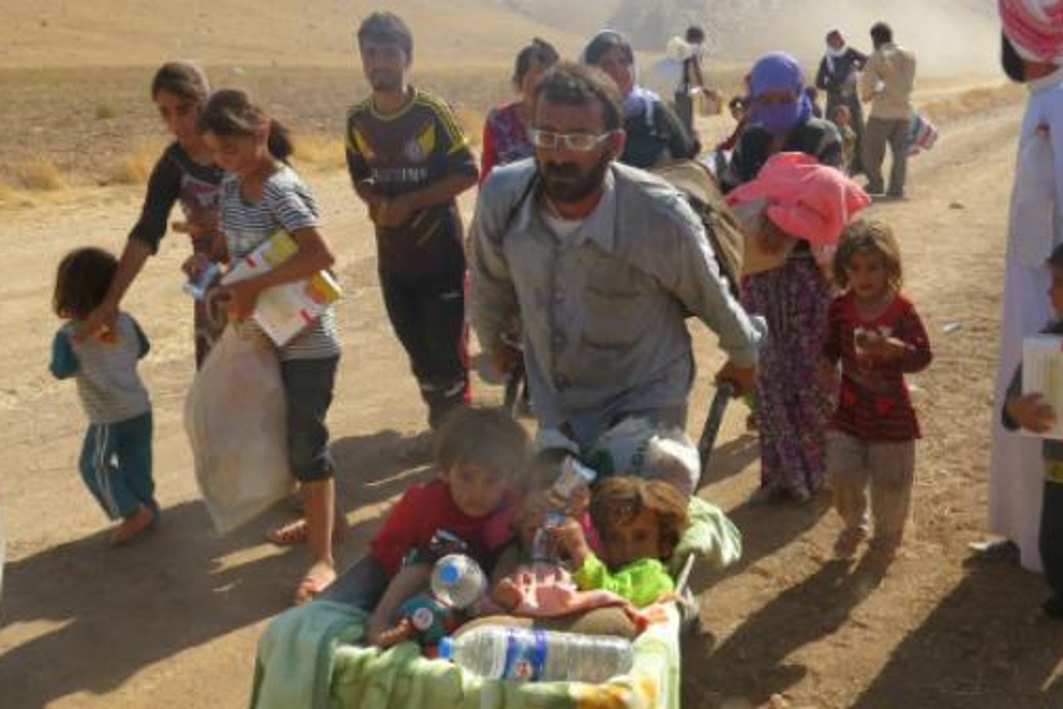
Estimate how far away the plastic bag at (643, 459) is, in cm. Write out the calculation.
Endpoints: (584, 450), (700, 474)
Actual span: about 35.6 cm
Apparent span = sqrt((700 - 584)^2 + (474 - 450)^2) = 118 px
Focal length: about 1390 px
Distance from the camera = focal length * actual span / apparent span = 1390 * 35.6 / 118 = 419.4 cm
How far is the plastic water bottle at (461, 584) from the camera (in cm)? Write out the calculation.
Endpoints: (429, 581), (487, 581)
Actual span: about 14.4 cm
Apparent span = 487 - 429 = 58 px
Distance from the camera = focal length * actual span / apparent span = 1390 * 14.4 / 58 = 345.1 cm
